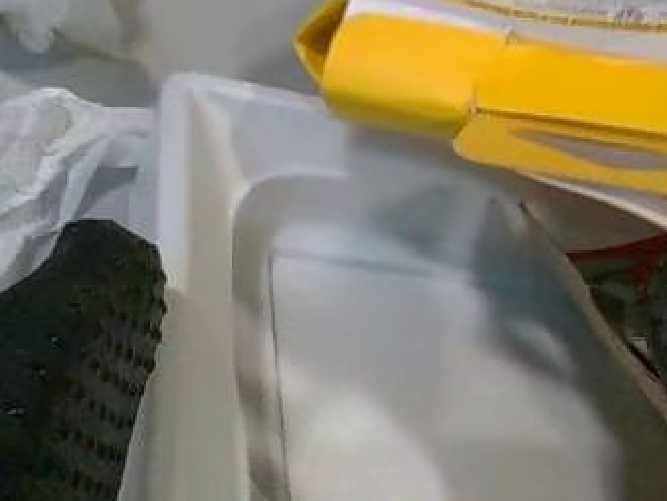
[request] At what distance from the camera does the spot at pixel <172, 158> appear, in cm? Number only.
[reply] 13.0
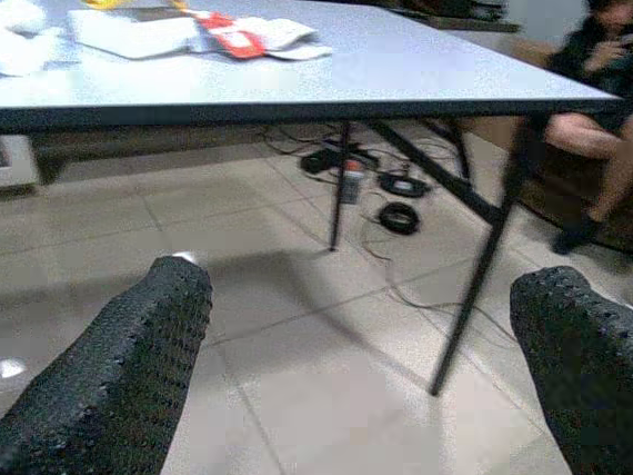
[request] At what distance from the camera does the counter legs at pixel <481, 260> appear, in cm? Number only.
[reply] 80.1
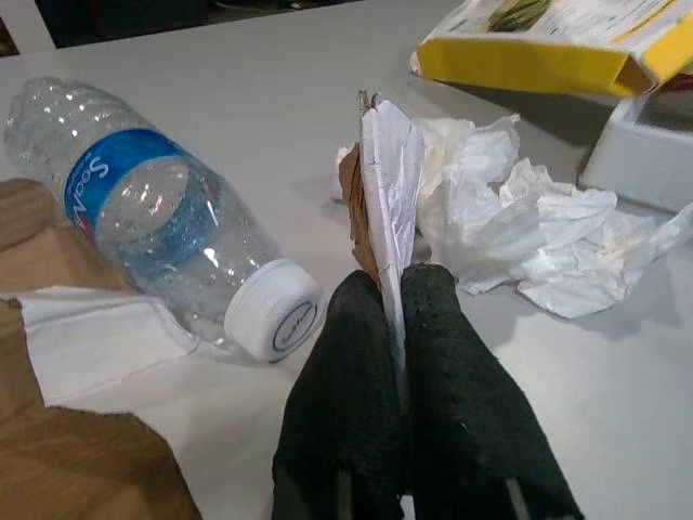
[request] At what distance from the camera does the plastic bottle at pixel <162, 232> appear, in cm? Number only.
[reply] 14.9
